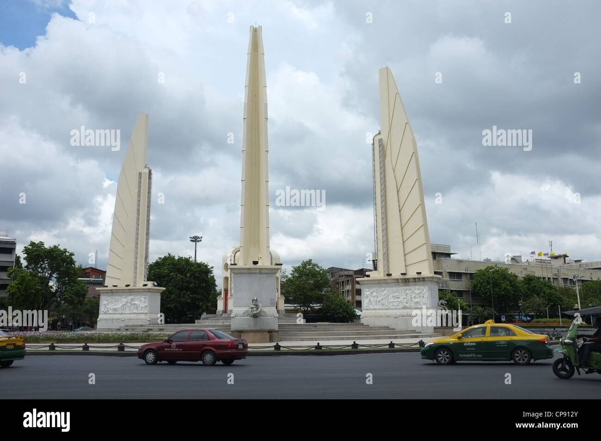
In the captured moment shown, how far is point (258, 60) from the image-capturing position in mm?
31203

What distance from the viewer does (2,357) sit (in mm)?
14945

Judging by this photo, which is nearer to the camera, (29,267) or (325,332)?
(325,332)

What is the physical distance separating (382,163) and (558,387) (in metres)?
27.6

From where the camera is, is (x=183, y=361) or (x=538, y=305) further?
(x=538, y=305)

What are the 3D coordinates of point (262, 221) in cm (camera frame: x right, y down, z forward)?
(-225, 5, 2906)

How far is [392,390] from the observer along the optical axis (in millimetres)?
9445

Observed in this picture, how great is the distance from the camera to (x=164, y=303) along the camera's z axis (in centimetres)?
5581

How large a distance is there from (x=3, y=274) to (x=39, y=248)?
106ft

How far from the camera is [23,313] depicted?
151 feet

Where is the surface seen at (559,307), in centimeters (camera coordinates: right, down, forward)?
(3394, 1140, 6462)

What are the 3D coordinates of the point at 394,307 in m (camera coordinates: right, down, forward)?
(6.32, 5.87, 33.09)

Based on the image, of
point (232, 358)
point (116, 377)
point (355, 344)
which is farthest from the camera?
point (355, 344)

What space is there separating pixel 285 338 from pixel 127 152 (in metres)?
23.0

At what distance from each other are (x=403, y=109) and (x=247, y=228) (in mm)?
15142

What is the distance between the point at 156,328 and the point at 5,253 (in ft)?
183

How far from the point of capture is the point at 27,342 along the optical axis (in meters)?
28.3

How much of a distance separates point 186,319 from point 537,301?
147ft

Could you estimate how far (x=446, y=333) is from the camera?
103 ft

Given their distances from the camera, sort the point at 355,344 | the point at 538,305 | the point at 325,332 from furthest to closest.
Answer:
the point at 538,305
the point at 325,332
the point at 355,344

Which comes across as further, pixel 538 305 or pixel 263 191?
pixel 538 305

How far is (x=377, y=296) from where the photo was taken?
112ft

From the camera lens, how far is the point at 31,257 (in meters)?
48.3
